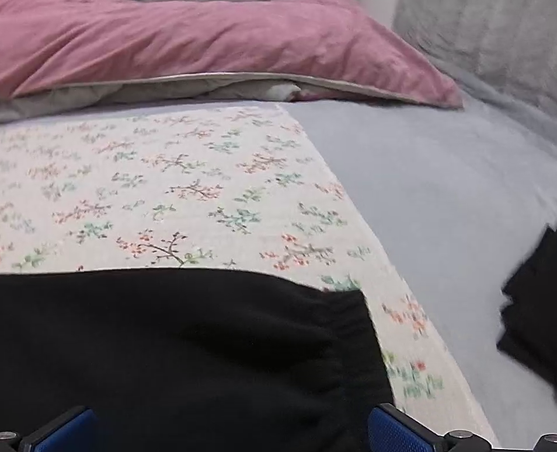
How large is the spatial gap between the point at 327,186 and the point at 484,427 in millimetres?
303

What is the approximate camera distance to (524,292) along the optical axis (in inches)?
11.03

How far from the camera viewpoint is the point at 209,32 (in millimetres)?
747

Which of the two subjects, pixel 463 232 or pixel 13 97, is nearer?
pixel 463 232

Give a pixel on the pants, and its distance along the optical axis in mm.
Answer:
(94,345), 217 mm

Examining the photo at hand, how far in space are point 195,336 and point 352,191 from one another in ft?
0.920

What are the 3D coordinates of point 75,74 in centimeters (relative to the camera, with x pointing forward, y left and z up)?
(69.8, 35.3, 28.8)

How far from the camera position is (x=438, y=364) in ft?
0.792

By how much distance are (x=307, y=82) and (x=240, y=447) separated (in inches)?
28.79

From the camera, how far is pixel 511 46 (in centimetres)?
87.0

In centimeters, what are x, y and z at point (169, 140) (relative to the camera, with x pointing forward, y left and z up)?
(57.0, 14.4, 11.8)

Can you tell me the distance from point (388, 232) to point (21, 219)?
0.347 meters

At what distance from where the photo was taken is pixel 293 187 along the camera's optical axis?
452 mm

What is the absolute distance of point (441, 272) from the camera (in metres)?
0.333

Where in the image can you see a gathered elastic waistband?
(351, 357)

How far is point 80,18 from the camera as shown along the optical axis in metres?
0.742

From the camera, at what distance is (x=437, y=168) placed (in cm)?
53.7

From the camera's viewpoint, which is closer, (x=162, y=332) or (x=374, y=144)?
(x=162, y=332)

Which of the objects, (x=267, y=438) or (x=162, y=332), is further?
(x=162, y=332)

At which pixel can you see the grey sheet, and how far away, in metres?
[467,205], 0.449 metres
